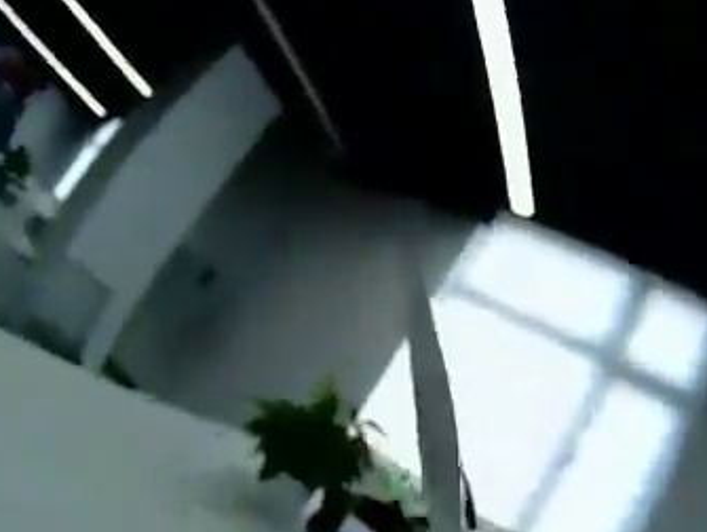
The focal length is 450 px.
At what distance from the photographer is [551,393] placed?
211.4cm

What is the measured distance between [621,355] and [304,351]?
6.084 feet

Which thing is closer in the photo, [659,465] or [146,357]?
[659,465]

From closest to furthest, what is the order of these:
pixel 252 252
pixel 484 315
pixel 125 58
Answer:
pixel 484 315 < pixel 252 252 < pixel 125 58

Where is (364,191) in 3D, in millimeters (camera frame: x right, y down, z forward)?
(66, -536, 3184)

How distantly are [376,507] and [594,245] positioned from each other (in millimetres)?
2040

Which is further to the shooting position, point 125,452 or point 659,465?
point 659,465

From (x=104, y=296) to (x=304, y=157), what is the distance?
2.13 meters

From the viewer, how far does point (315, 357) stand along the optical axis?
8.744ft

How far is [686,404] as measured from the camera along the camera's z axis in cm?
180.4

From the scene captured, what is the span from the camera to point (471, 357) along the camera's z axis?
2.36 metres

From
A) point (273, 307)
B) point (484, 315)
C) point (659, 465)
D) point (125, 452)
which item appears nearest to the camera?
point (125, 452)

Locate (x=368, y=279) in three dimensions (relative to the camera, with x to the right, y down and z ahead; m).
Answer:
(0.093, 0.086, 2.812)

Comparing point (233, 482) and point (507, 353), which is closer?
point (233, 482)

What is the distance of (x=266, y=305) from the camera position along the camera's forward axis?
116.89 inches

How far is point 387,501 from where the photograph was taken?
1.21 m

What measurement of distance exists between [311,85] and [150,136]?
42.28 inches

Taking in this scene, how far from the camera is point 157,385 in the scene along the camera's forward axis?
298.1cm

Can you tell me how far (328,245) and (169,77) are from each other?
1.65m

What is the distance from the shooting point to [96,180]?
2.40m

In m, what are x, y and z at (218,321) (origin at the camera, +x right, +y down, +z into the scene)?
(-0.955, 0.360, 3.038)

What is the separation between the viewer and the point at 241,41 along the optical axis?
8.388 feet

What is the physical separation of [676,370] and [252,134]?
3.01 m
